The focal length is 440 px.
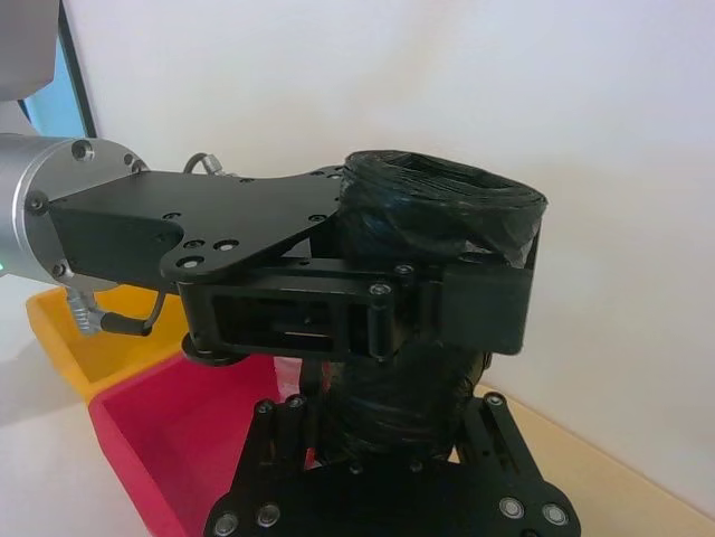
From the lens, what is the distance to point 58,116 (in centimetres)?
118.3

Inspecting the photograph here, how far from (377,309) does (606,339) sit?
25.2 cm

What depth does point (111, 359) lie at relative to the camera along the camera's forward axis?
476 millimetres

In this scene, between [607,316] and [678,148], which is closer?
[678,148]

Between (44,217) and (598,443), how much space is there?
36.1cm

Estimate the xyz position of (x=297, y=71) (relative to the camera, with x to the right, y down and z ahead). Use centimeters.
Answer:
(-5.3, -18.2, 40.3)

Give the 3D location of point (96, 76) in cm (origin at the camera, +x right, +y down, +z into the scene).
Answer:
(-45.2, -33.6, 76.2)

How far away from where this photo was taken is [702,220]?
22.9 cm

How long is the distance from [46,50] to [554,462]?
0.376 meters

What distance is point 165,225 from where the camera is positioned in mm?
119

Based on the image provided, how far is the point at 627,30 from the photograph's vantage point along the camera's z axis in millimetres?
223

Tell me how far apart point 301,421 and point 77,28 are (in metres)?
0.885

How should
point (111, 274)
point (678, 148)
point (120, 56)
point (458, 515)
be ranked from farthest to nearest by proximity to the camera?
point (120, 56) > point (678, 148) > point (111, 274) > point (458, 515)

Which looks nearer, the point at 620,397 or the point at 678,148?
the point at 678,148

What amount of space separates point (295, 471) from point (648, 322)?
0.808 ft

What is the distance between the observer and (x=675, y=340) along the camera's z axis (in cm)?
25.8

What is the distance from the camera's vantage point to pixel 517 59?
0.266m

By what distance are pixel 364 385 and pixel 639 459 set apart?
0.926 feet

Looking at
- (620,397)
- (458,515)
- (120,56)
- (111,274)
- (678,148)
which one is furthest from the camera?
(120,56)

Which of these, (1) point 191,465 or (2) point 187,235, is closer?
(2) point 187,235

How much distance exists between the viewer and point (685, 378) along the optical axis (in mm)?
262

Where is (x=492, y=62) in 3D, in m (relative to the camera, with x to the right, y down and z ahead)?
(0.087, -0.131, 0.277)

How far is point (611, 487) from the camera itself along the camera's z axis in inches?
11.86
